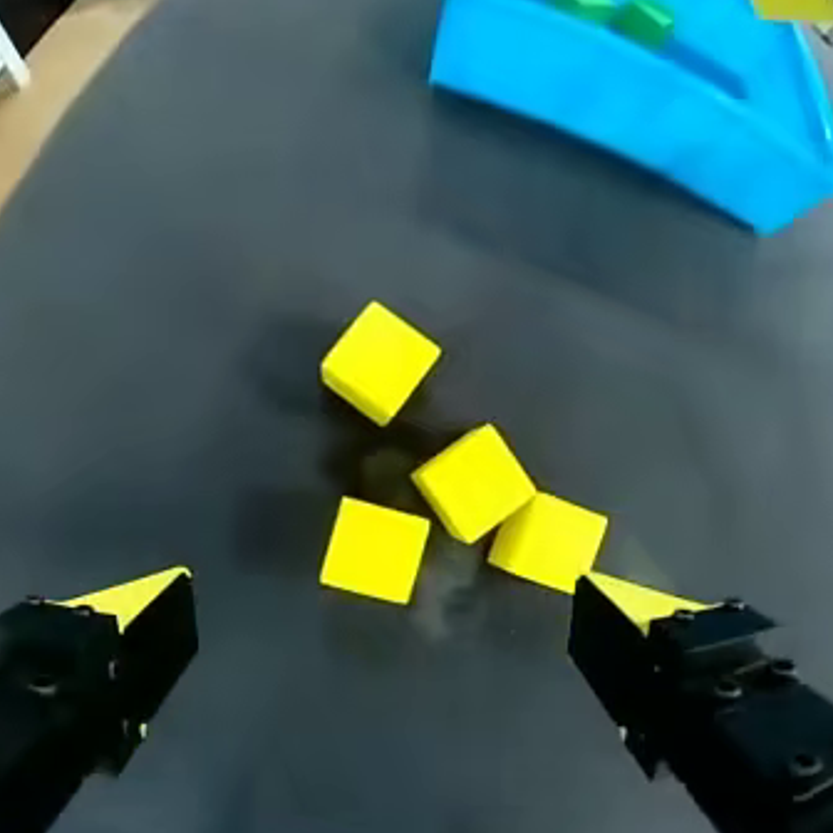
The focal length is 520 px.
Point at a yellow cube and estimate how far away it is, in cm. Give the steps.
Location: (383, 358)
Opposite edges: (350, 400), (408, 323)
Size in the image = √((408 − 350)² + (400 − 323)²) = 96 px
Physical size ≈ 3.3 cm
Depth = focal length × physical size ÷ size in the image = 520 × 3.3 ÷ 96 = 17.9 cm
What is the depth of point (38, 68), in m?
1.03
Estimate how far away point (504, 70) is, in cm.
21.2
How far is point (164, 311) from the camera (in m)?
0.20
